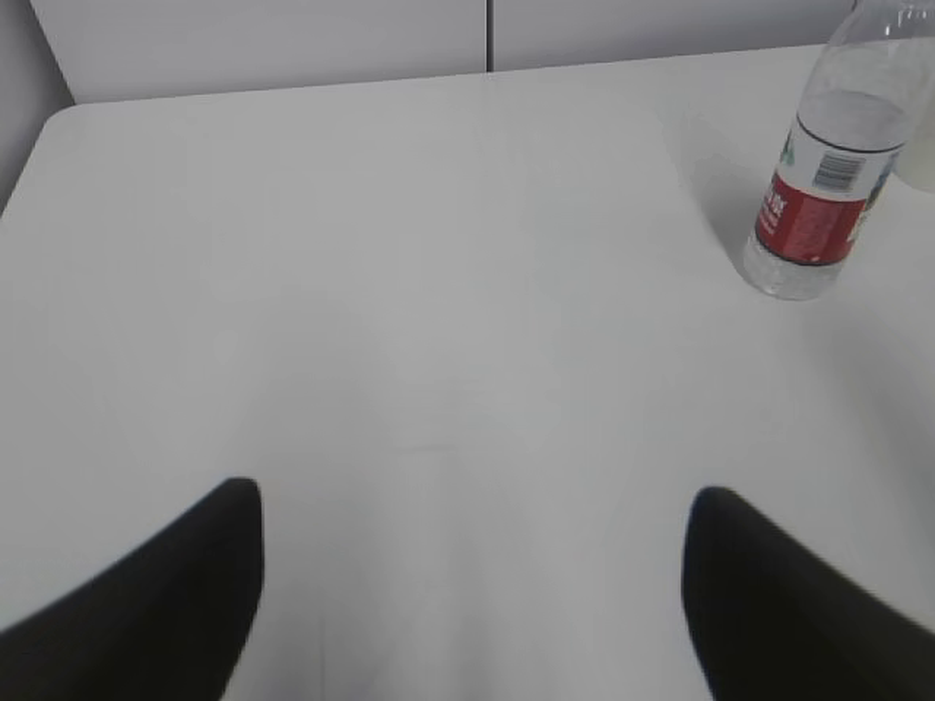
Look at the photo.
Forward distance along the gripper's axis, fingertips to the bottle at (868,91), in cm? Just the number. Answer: 29.7
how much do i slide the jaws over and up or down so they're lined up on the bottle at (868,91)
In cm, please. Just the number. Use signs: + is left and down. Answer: -20.3, -5.7
